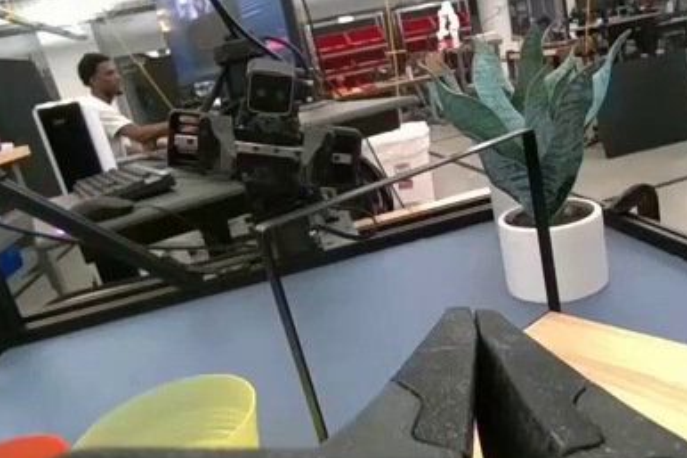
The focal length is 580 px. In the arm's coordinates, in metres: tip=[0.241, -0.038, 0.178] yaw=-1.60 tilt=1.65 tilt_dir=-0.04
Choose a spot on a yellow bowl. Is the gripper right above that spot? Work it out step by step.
Yellow bowl: pixel (193, 412)
Where the gripper would land: below the picture
Error right in the picture ≈ -0.218 m
Error up in the picture ≈ 0.282 m
Picture right, in the arm's axes = (cos(yaw), sin(yaw)) = (cos(-1.60), sin(-1.60)) = (-0.029, -1.000)
Picture up, in the arm's axes = (-sin(yaw), cos(yaw)) = (1.000, -0.029)
Move = error right × picture right + error up × picture up = -0.218 × (-0.029, -1.000) + 0.282 × (1.000, -0.029) = (0.288, 0.210) m
Target = tip + move = (0.241, -0.038) + (0.288, 0.210) = (0.529, 0.172) m
Length of the move = √(0.288² + 0.210²) = 0.356 m
Lined up (within 0.02 m)? 0.356 ≥ 0.02, so no
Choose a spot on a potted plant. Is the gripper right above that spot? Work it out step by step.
Potted plant: pixel (552, 100)
Where the gripper would land: below the picture
Error right in the picture ≈ 0.110 m
Error up in the picture ≈ 0.414 m
Picture right, in the arm's axes = (cos(yaw), sin(yaw)) = (cos(-1.60), sin(-1.60)) = (-0.029, -1.000)
Picture up, in the arm's axes = (-sin(yaw), cos(yaw)) = (1.000, -0.029)
Move = error right × picture right + error up × picture up = 0.110 × (-0.029, -1.000) + 0.414 × (1.000, -0.029) = (0.411, -0.122) m
Target = tip + move = (0.241, -0.038) + (0.411, -0.122) = (0.652, -0.160) m
Length of the move = √(0.411² + (-0.122)²) = 0.429 m
Lined up (within 0.02 m)? 0.429 ≥ 0.02, so no
